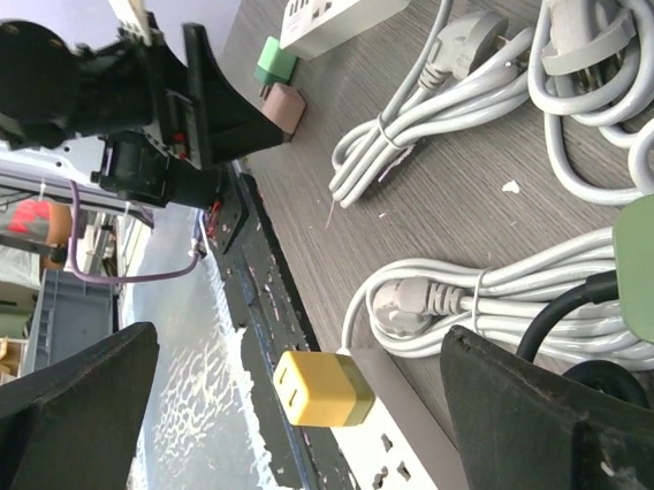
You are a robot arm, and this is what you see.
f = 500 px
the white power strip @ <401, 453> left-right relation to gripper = right
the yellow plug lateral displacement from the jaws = right by 0.5 inches
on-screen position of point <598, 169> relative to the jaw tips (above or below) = above
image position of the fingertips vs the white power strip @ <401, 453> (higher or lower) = higher
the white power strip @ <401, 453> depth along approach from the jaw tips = 0.5 inches
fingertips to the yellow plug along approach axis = 1.7 inches
